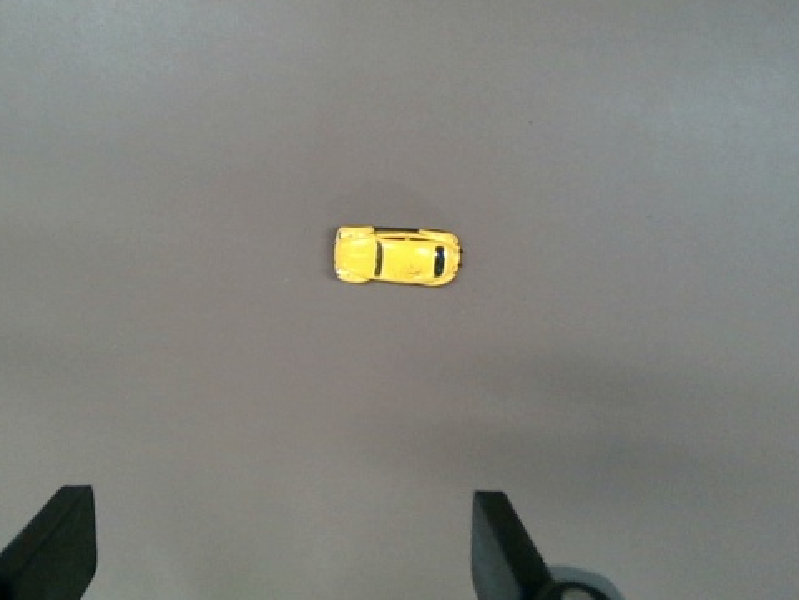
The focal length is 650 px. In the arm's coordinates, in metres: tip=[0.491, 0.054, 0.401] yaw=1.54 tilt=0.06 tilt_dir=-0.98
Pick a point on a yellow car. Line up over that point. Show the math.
Yellow car: pixel (384, 255)
Going straight down, the gripper lands at: (337, 270)
Error right in the picture: about 0.039 m
Error up in the picture: about 0.015 m
Picture right, in the arm's axes = (cos(yaw), sin(yaw)) = (cos(1.54), sin(1.54)) = (0.031, 1.000)
Picture up, in the arm's axes = (-sin(yaw), cos(yaw)) = (-1.000, 0.031)
Move = error right * picture right + error up * picture up = 0.039 * (0.031, 1.000) + 0.015 * (-1.000, 0.031) = (-0.014, 0.039) m
Goal = tip + move = (0.491, 0.054) + (-0.014, 0.039) = (0.477, 0.093) m
Length of the move = sqrt((-0.014)^2 + 0.039^2) = 0.041 m
Lined up before moving (within 0.02 m)? 0.041 >= 0.02, so no
